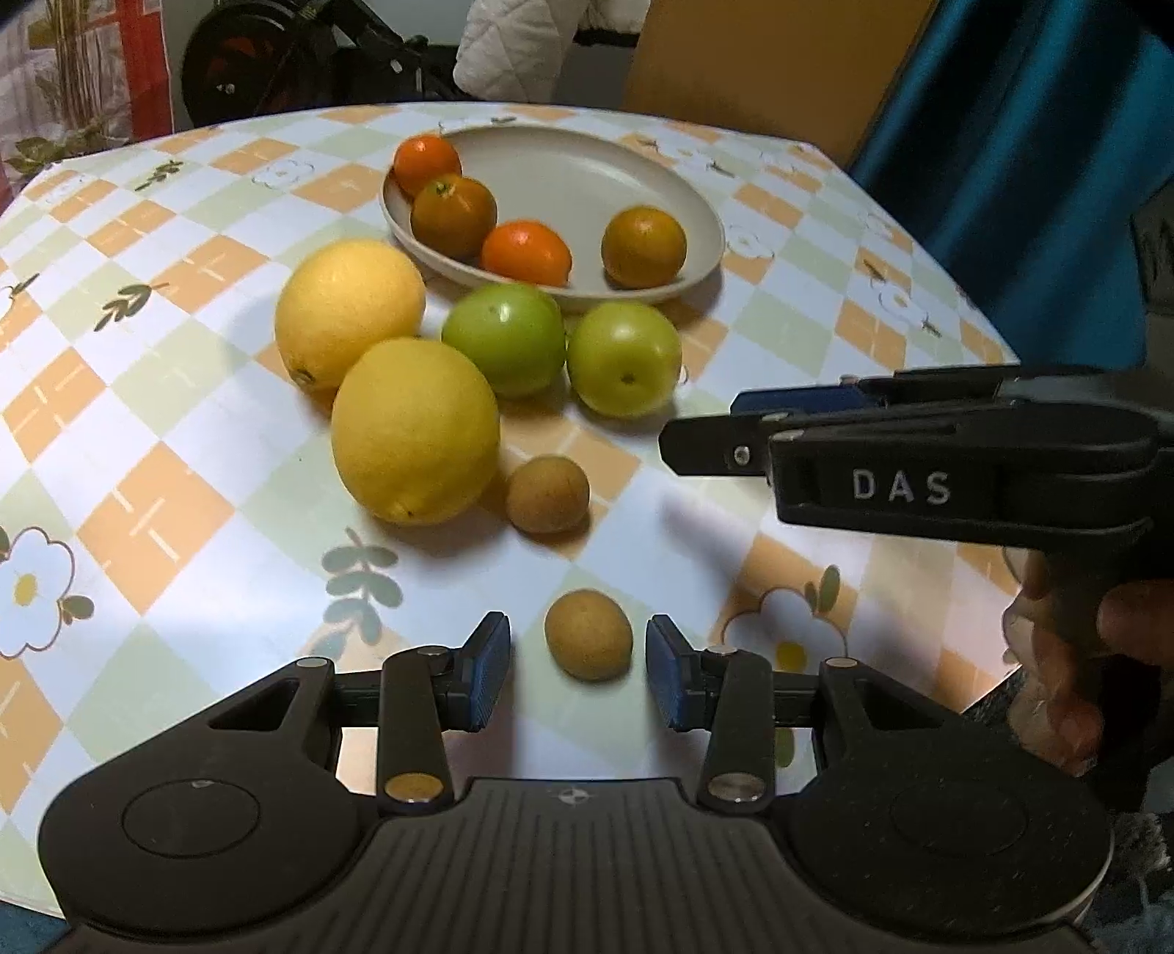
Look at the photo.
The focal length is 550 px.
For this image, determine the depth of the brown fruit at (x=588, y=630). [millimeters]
152 mm
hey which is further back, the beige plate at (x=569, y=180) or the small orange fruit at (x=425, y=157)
the beige plate
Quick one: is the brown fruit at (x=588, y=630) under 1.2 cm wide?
no
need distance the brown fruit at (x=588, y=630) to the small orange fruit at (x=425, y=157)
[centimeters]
26 cm
